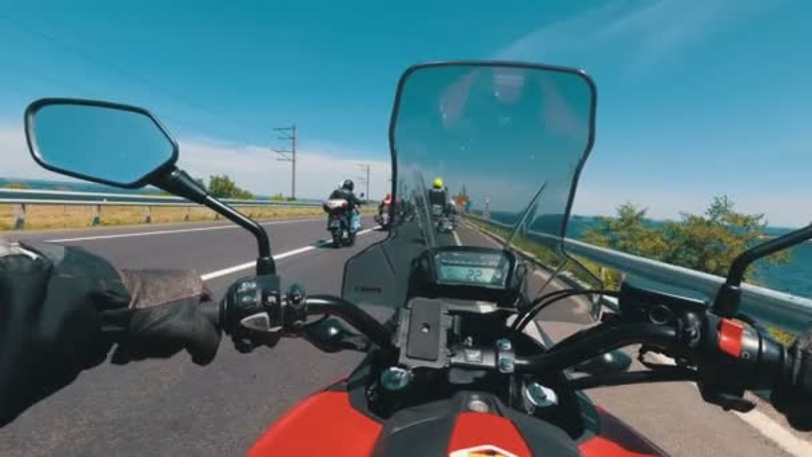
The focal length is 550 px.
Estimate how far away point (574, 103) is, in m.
0.775
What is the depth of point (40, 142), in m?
0.670
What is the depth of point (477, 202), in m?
0.829
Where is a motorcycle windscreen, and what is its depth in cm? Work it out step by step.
Location: (481, 170)
Edge pixels: (353, 301), (577, 71)
Size in pixels = sqrt((577 - 353)**2 + (301 - 71)**2) = 321 px
Real size ~ 47.0 cm
Depth = focal length * real size / size in pixels = 550 * 47.0 / 321 = 80.5 cm
